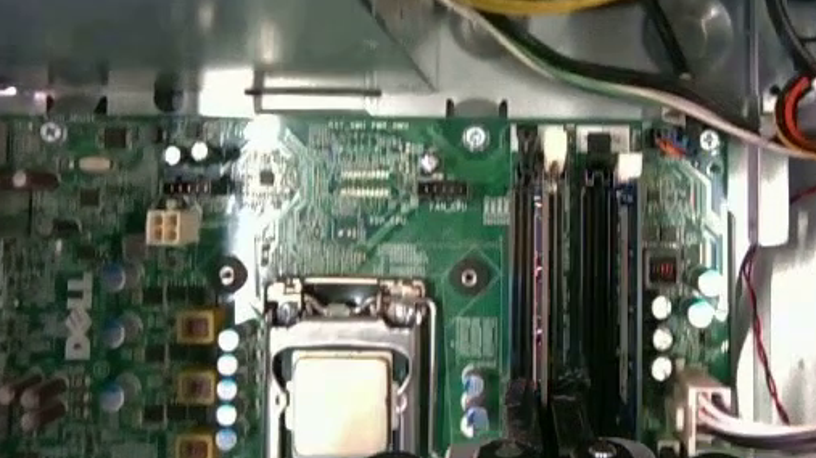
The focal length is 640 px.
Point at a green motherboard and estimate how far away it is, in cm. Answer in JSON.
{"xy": [210, 280], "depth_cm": 19.7}
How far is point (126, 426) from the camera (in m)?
0.195
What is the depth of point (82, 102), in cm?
20.6
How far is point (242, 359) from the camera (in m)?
0.193
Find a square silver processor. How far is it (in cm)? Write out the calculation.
Pixel: (338, 389)
Edge pixels: (288, 406), (390, 406)
Apparent size = 390 − 288 = 102 px
Actual size ≈ 3.1 cm
Depth = focal length × actual size / apparent size = 640 × 3.1 / 102 = 19.5 cm
